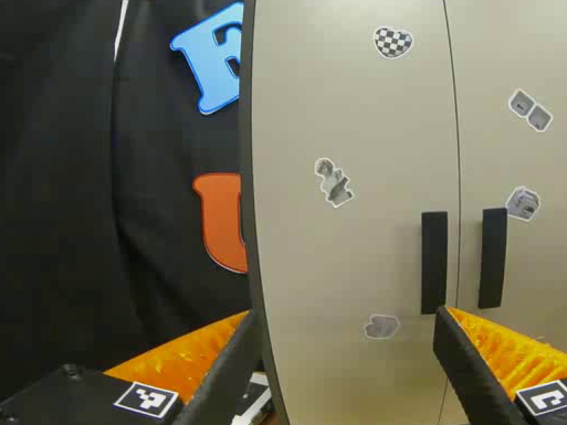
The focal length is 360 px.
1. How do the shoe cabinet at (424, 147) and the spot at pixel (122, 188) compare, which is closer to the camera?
the shoe cabinet at (424, 147)
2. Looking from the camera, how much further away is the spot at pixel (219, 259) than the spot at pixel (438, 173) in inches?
20.9 inches
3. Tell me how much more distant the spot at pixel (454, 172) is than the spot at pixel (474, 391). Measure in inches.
10.2 inches
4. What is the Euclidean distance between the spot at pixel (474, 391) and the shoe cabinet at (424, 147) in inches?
12.4 inches
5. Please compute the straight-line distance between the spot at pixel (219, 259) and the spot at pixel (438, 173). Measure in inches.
25.7 inches
